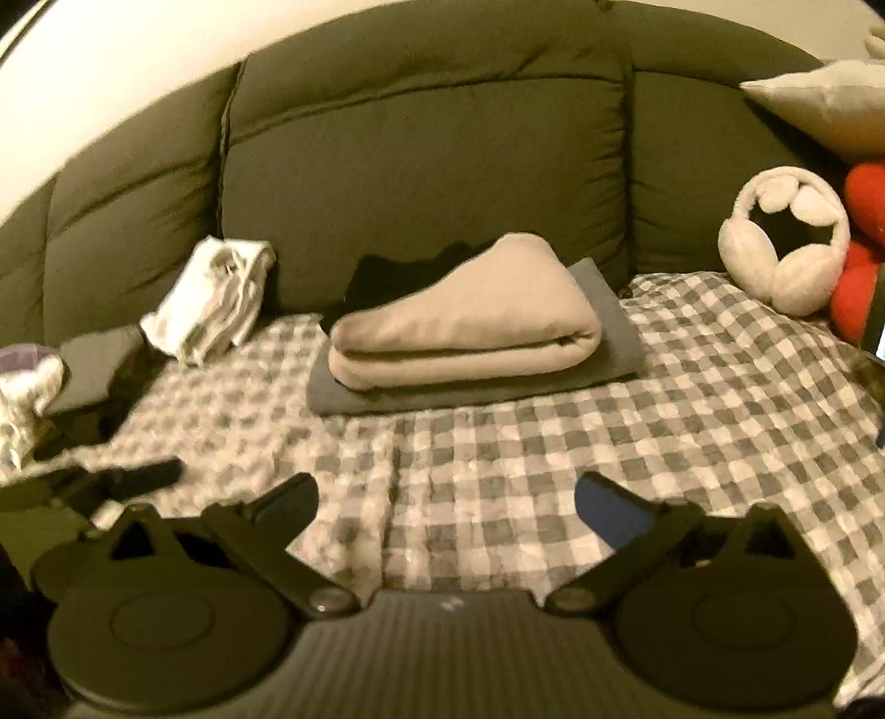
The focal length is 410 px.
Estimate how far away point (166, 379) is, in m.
0.429
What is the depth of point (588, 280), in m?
0.369
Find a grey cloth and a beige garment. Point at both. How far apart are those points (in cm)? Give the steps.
Grey cloth: pixel (619, 355), depth ≈ 31.8 cm
Beige garment: pixel (508, 313), depth ≈ 29.0 cm
Difference in the image plane ≈ 10.0 cm
Depth difference = 31.8 - 29.0 = 2.8 cm
Straight-line distance = sqrt(difference in the image plane^2 + depth difference^2) = sqrt(10.0^2 + 2.8^2) = 10.4 cm
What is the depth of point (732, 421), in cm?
27.3
